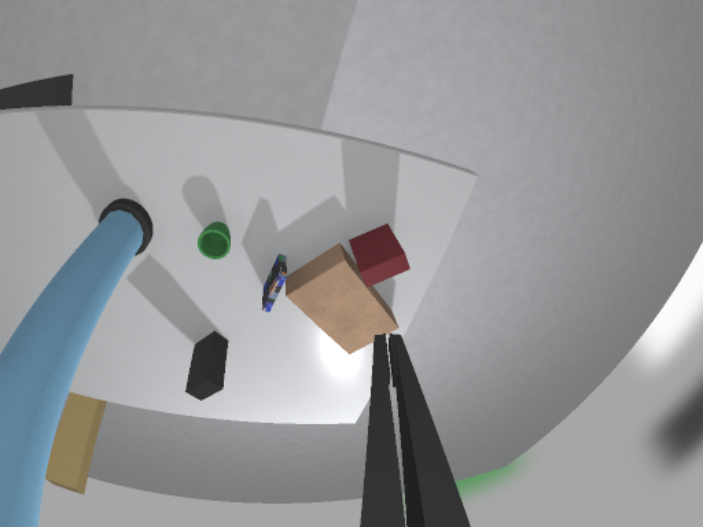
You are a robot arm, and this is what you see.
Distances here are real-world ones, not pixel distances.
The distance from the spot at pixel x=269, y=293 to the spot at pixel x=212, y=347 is 17.4 cm.
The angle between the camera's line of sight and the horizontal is 54 deg.
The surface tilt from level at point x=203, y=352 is 90 deg.
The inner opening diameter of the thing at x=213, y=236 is 4.0 cm.
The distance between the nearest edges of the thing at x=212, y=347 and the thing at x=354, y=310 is 18.0 cm.
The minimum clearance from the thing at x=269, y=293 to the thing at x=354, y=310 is 1.4 cm.
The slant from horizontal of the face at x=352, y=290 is 0 deg.
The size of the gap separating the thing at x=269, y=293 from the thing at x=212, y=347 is 14.0 cm.
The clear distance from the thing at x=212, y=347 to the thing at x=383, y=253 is 29.3 cm.
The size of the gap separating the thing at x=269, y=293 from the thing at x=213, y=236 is 7.4 cm.
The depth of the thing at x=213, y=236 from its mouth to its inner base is 3.4 cm.
